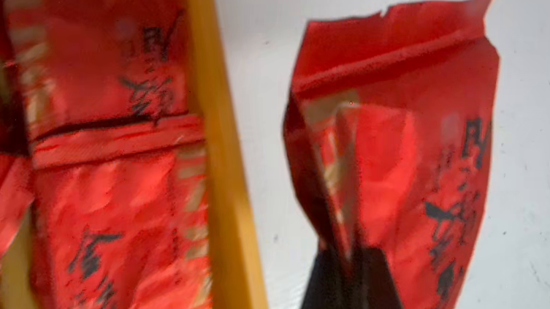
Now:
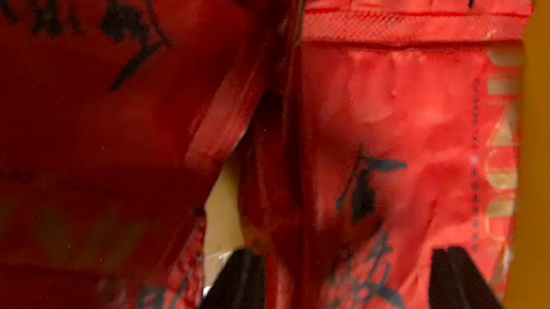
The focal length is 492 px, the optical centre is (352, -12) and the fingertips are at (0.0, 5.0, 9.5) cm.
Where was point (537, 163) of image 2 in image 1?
[220, 217]
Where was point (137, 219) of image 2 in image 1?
out of view
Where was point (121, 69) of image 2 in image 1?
out of view
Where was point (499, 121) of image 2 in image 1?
[189, 194]
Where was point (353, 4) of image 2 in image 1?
[69, 140]
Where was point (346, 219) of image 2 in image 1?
[76, 278]
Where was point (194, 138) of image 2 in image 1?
out of view
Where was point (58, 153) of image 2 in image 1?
out of view
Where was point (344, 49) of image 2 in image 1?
[67, 169]
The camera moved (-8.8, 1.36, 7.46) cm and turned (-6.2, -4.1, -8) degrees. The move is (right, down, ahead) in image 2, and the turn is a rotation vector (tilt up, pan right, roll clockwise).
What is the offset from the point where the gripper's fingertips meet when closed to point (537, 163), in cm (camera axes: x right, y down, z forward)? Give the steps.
Same point in image 1: (220, 217)
Lens distortion: small
With the camera's turn undone = (220, 217) rotated by (6.2, 4.1, 8) degrees = (236, 135)
Shift in x = 236 - 537 = -301 px
Pixels from centre = 236 - 352 = -116 px
Depth = (focal length * move right - pixels from centre * move ahead) / shift = (492 * (-8.8) - (-116) * 7.46) / (-301) = (-4329.6 - (-865.36)) / (-301) = -3464.24 / (-301) = 11.5 cm
Right of the camera: about 4.3 cm
Down from the camera: about 3.8 cm
Offset = (right, down, depth) - fingertips = (4.3, 3.8, 11.5) - (0.0, 5.0, 9.5) = (4.3, -1.2, 2.0) cm
Would the fingertips close on that exact spot? no
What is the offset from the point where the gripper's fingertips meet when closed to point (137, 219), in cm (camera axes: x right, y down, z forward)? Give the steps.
Same point in image 1: out of view, so can't triangulate
Estimated depth: about 9.3 cm
Right of the camera: about -4.1 cm
Down from the camera: about 4.1 cm
Offset = (right, down, depth) - fingertips = (-4.1, 4.1, 9.3) - (0.0, 5.0, 9.5) = (-4.1, -0.9, -0.2) cm
Would the fingertips close on that exact spot? maybe
